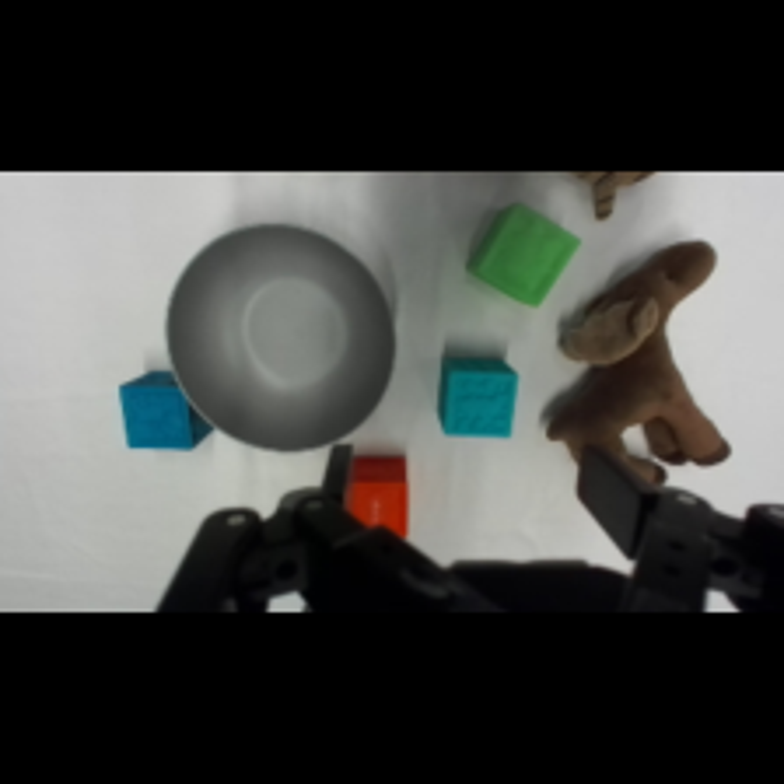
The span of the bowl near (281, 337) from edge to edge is 17.4 cm.
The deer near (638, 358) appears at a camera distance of 33.8 cm.
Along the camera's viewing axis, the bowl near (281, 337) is 38.3 cm out.
